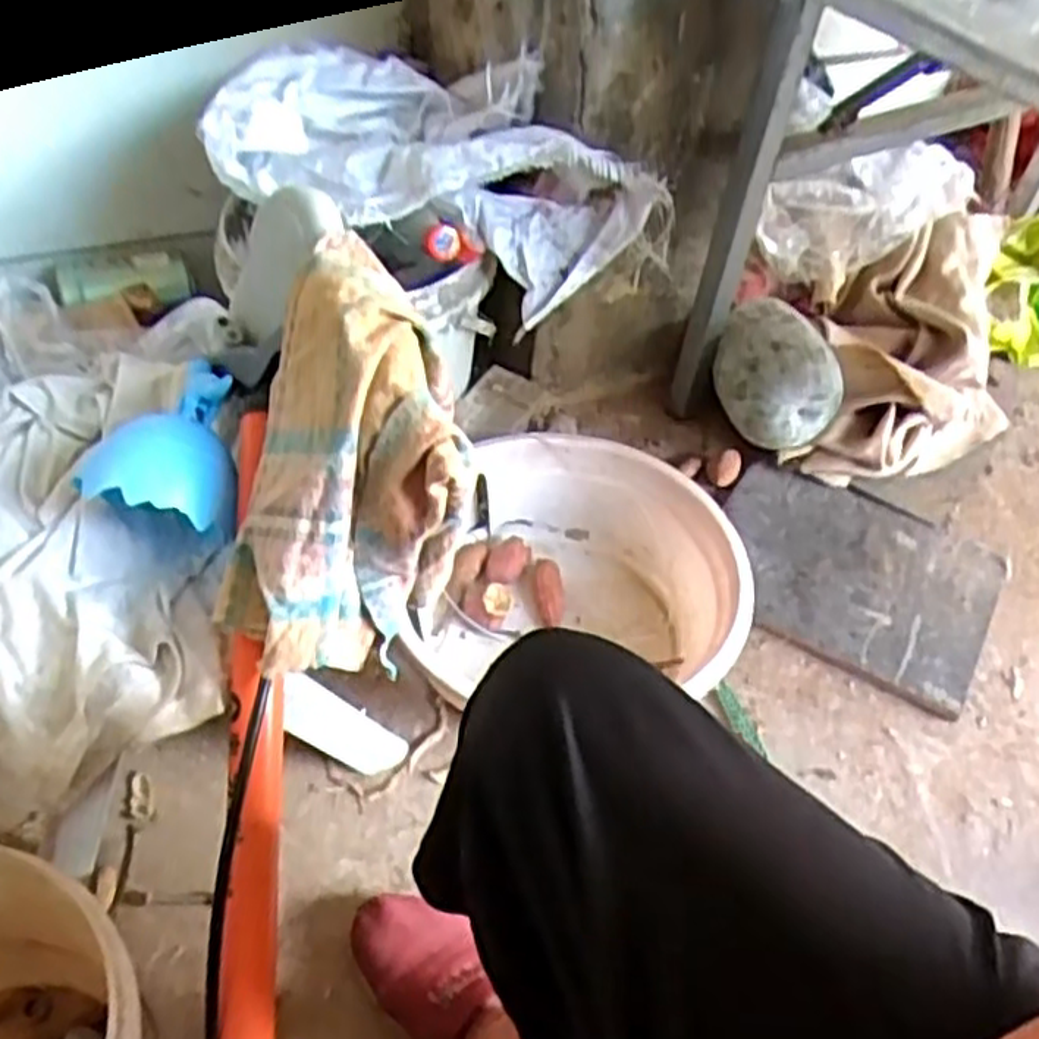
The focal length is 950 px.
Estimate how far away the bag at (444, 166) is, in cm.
85.4
